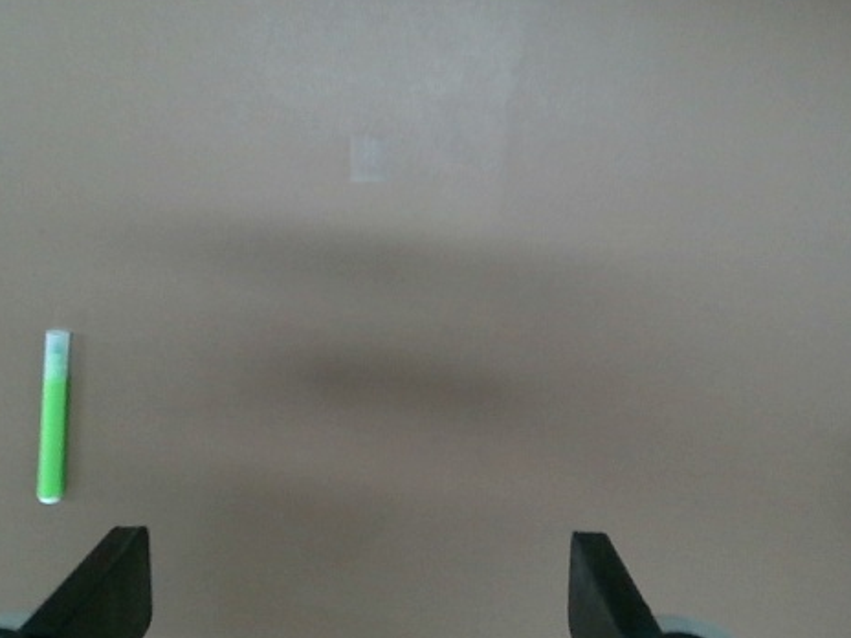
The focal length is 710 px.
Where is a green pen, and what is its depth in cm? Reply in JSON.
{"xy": [50, 417], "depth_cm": 51.8}
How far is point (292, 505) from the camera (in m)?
0.53
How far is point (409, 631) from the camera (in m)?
0.55
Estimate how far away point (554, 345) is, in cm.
50.6
